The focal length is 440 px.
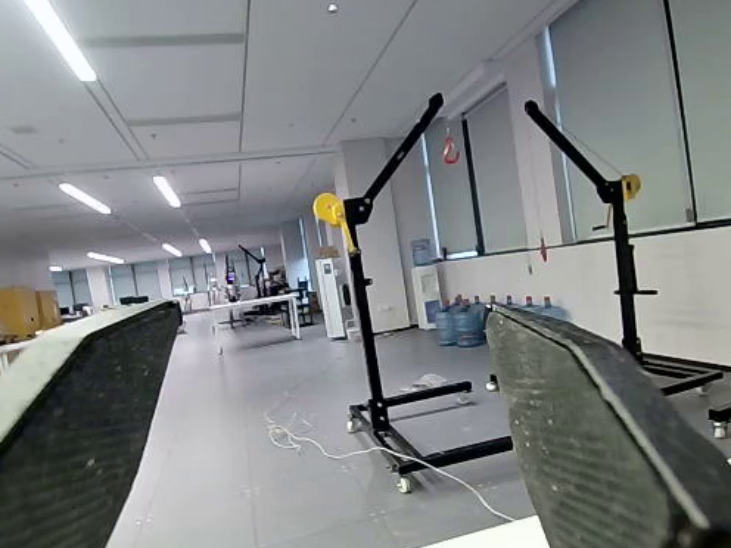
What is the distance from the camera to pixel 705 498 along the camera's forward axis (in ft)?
0.157

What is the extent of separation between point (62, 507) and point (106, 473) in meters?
0.010

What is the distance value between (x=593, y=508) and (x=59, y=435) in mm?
72

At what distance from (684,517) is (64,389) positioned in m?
0.074

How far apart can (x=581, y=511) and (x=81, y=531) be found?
71mm

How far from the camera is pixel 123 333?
0.234ft

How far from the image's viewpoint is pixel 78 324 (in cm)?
7.0

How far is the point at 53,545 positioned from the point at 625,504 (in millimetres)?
72

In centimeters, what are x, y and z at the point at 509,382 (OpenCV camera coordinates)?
(2.8, 2.1, 8.8)

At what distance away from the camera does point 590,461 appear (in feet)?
0.206

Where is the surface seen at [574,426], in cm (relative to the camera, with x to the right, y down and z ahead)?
(3.0, 2.2, 6.6)

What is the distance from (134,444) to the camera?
0.248 ft

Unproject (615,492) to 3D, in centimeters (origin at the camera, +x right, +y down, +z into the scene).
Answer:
(3.1, 2.8, 5.8)

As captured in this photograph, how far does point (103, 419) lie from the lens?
66 mm

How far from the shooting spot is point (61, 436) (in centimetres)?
5.7

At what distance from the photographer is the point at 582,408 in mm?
64

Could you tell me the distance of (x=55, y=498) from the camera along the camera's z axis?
0.056m
